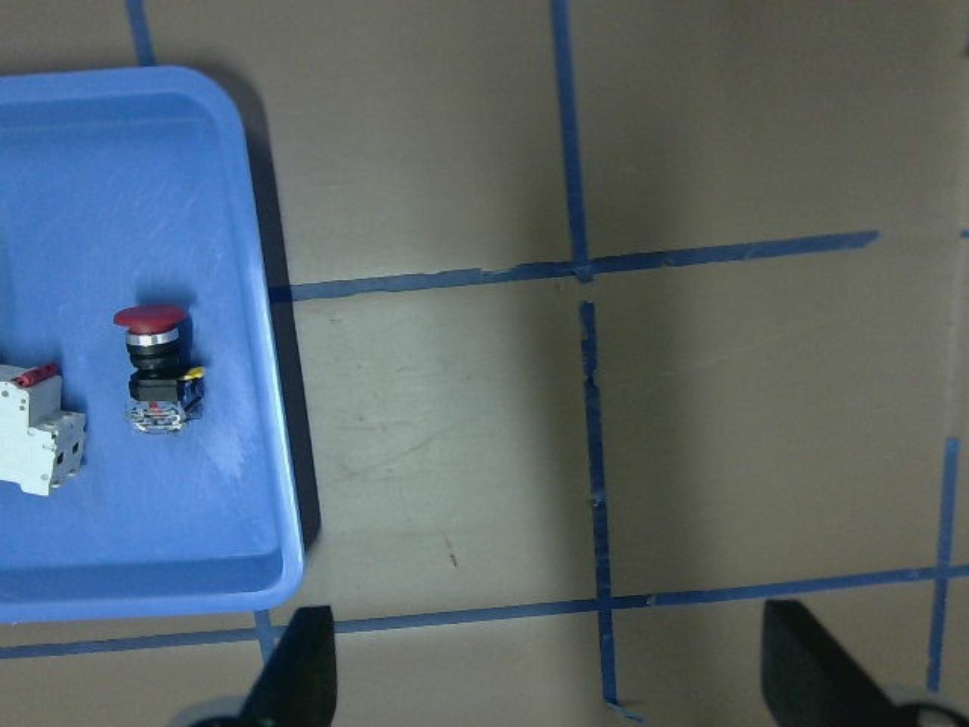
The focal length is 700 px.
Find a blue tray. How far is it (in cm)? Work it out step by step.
Location: (126, 185)
Edges: (128, 70), (152, 613)
Apparent size = sqrt((152 - 128)^2 + (613 - 70)^2) = 544 px
Physical size: about 31.9 cm
Depth = focal length * physical size / apparent size = 700 * 31.9 / 544 = 41.0 cm
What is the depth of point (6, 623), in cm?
43.4
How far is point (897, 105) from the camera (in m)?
0.39
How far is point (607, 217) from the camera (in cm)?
40.4
